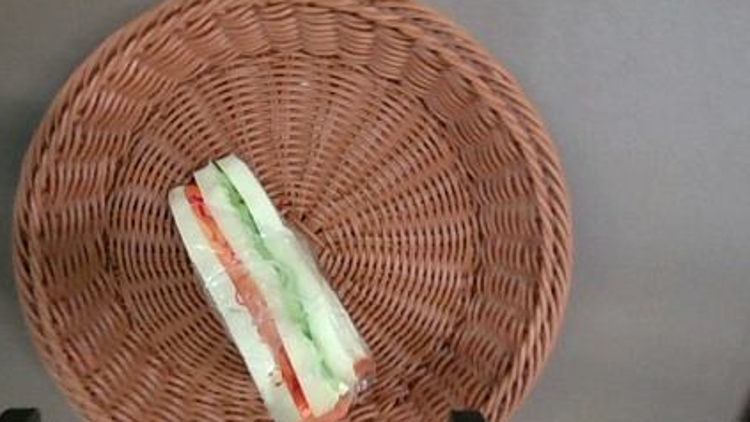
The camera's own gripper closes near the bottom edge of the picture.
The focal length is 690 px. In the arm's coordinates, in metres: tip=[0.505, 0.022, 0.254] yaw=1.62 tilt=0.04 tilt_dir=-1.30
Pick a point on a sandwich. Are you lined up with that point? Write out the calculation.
Sandwich: at (298, 341)
Going straight down, the gripper lands at: (288, 242)
Offset right in the image ≈ 0.005 m
Offset up in the image ≈ -0.037 m
Image right, in the arm's axes = (cos(yaw), sin(yaw)) = (cos(1.62), sin(1.62)) = (-0.049, 0.999)
Image up, in the arm's axes = (-sin(yaw), cos(yaw)) = (-0.999, -0.049)
Move = offset right * image right + offset up * image up = 0.005 * (-0.049, 0.999) + (-0.037) * (-0.999, -0.049) = (0.037, 0.007) m
New position = tip + move = (0.505, 0.022) + (0.037, 0.007) = (0.542, 0.029) m
Length of the move = sqrt(0.037^2 + 0.007^2) = 0.038 m
Lined up (within 0.02 m)? 0.038 >= 0.02, so no
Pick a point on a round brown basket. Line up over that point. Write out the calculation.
Round brown basket: at (389, 137)
Going straight down, the gripper lands at: (288, 242)
Offset right in the image ≈ 0.054 m
Offset up in the image ≈ 0.046 m
Image right, in the arm's axes = (cos(yaw), sin(yaw)) = (cos(1.62), sin(1.62)) = (-0.049, 0.999)
Image up, in the arm's axes = (-sin(yaw), cos(yaw)) = (-0.999, -0.049)
Move = offset right * image right + offset up * image up = 0.054 * (-0.049, 0.999) + 0.046 * (-0.999, -0.049) = (-0.049, 0.052) m
New position = tip + move = (0.505, 0.022) + (-0.049, 0.052) = (0.456, 0.074) m
Length of the move = sqrt((-0.049)^2 + 0.052^2) = 0.071 m
Lined up before the move (within 0.02 m)? 0.071 >= 0.02, so no
